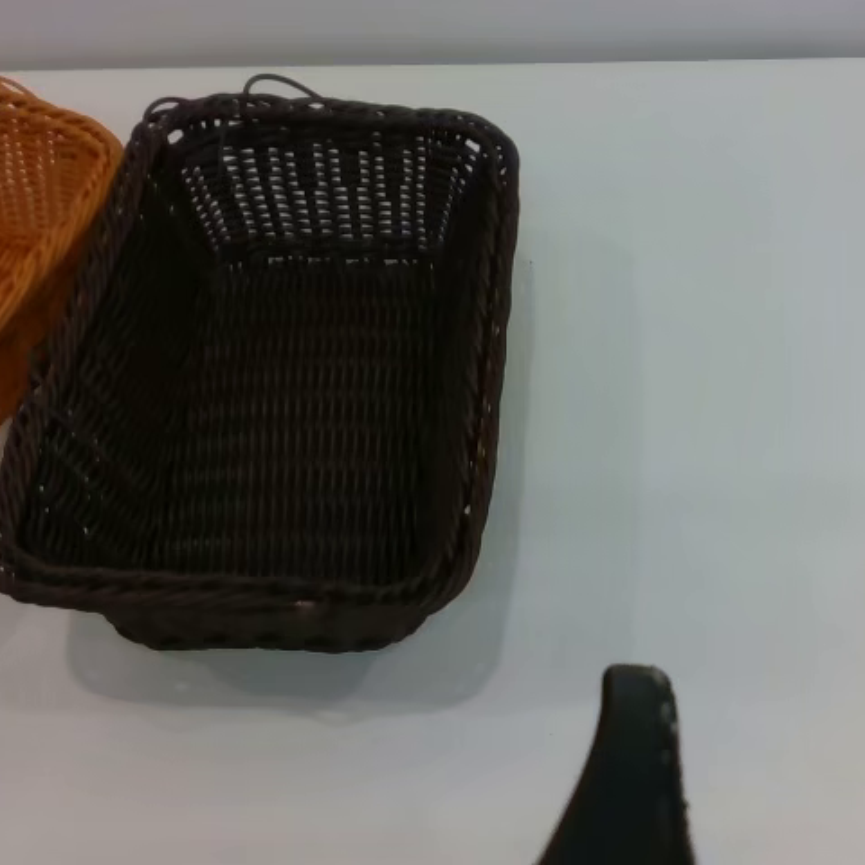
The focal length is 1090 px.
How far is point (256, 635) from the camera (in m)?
0.48
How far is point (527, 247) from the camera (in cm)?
65.5
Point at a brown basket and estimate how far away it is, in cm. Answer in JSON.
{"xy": [249, 460], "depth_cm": 56.9}
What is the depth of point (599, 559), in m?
0.54
